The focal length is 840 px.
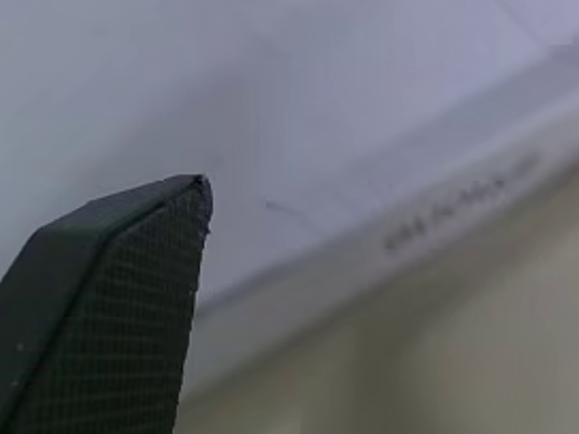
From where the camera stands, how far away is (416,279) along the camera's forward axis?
0.134 meters

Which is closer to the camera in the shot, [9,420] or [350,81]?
[9,420]

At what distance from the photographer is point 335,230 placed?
123 millimetres

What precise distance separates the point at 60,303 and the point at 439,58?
106mm

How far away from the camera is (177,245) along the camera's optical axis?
0.093 metres

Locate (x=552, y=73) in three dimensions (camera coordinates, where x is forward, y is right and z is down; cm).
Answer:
(15.4, 5.0, -2.7)

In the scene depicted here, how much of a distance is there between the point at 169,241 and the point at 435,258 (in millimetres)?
58

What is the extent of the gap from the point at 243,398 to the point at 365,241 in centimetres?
2.8

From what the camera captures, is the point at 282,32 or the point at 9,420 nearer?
the point at 9,420

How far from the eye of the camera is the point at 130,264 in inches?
3.20

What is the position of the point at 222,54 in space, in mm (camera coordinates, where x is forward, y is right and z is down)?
(161, -12, -31)

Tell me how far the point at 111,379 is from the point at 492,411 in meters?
0.066

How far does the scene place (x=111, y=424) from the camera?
0.246 feet

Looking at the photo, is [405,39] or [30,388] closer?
[30,388]

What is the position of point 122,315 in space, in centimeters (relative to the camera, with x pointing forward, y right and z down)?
(7.8, -1.4, 0.9)

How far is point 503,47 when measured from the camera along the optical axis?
15.9cm

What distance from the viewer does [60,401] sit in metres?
0.068

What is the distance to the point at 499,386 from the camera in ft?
0.407

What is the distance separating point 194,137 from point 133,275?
7.4cm

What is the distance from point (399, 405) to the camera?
124mm

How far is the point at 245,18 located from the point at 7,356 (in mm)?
112
